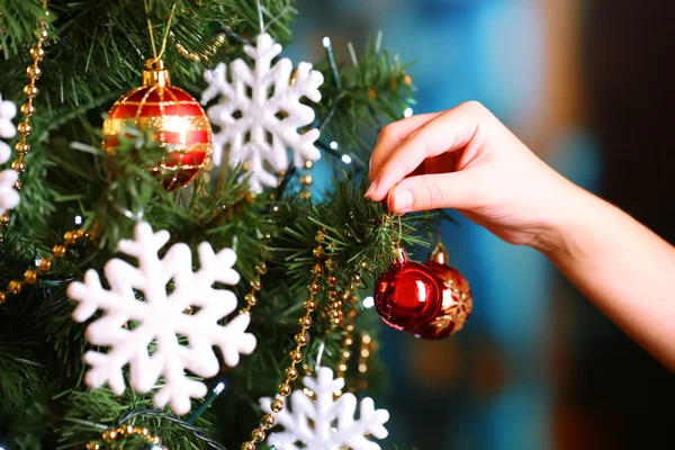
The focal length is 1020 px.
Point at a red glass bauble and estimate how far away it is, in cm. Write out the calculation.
Location: (167, 125)
Edge pixels: (136, 88), (199, 171)
Apparent size = sqrt((199 - 136)**2 + (171 - 88)**2) = 104 px
True size ~ 6.1 cm
Distance = focal length * true size / apparent size = 1020 * 6.1 / 104 = 59.8 cm
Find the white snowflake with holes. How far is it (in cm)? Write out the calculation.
Location: (162, 320)
Edge pixels: (86, 380), (234, 257)
Apparent size = sqrt((234 - 86)**2 + (380 - 257)**2) = 192 px
True size ~ 10.0 cm
Distance = focal length * true size / apparent size = 1020 * 10.0 / 192 = 53.1 cm
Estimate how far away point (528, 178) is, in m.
0.76
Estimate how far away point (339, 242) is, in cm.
65.0
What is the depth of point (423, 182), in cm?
67.0
